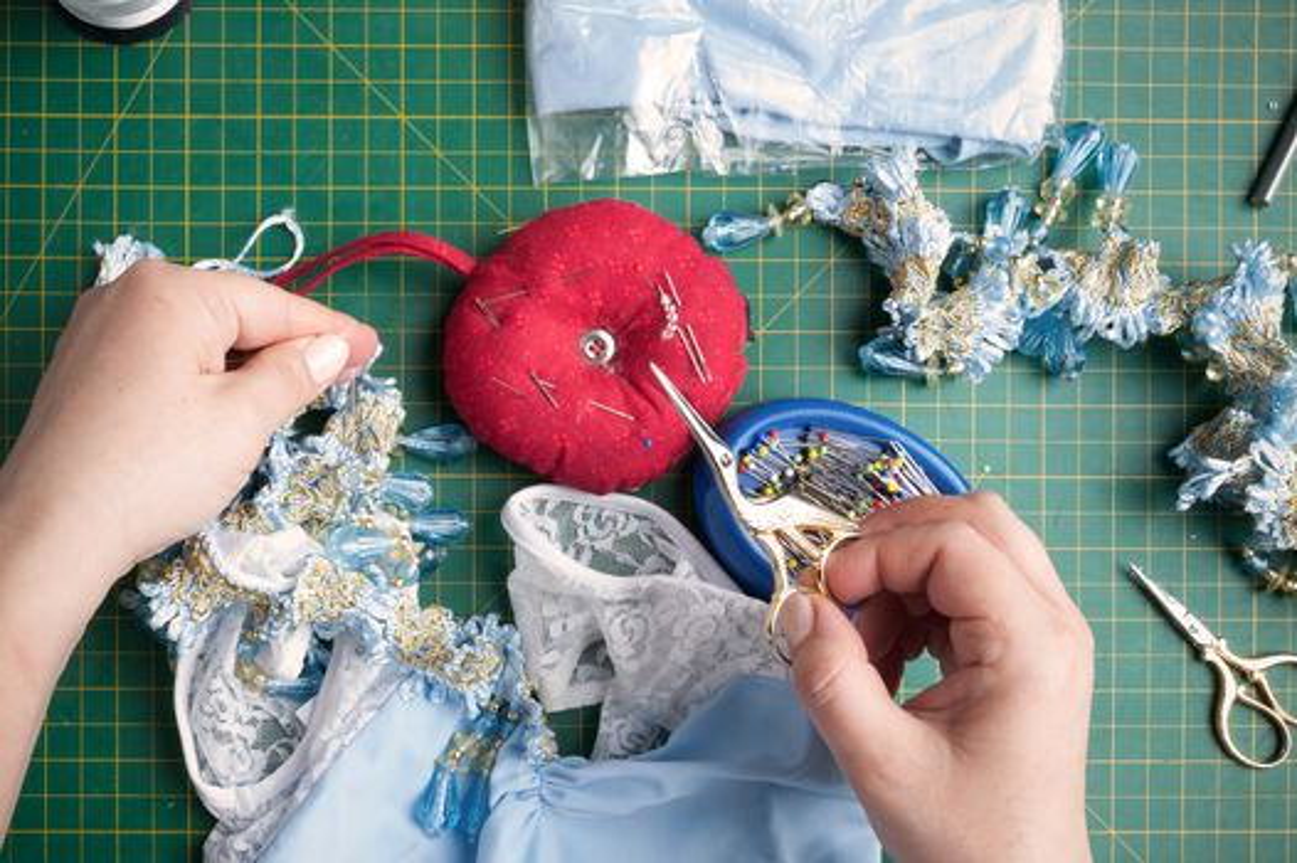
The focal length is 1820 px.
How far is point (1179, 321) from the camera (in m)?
0.589
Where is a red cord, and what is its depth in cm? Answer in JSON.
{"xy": [376, 252], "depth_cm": 58.4}
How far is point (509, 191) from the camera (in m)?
0.599
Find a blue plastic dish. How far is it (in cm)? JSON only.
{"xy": [792, 425], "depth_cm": 58.6}
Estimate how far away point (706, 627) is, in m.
0.574
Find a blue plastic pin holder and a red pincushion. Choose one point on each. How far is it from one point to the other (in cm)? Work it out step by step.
Blue plastic pin holder: pixel (792, 452), depth ≈ 58.5 cm
Red pincushion: pixel (560, 334), depth ≈ 57.6 cm
Offset in the image plane ≈ 8.3 cm
Depth offset = 58.5 − 57.6 = 0.9 cm
Straight-line distance = √(offset in the image plane² + depth offset²) = √(8.3² + 0.9²) = 8.3 cm
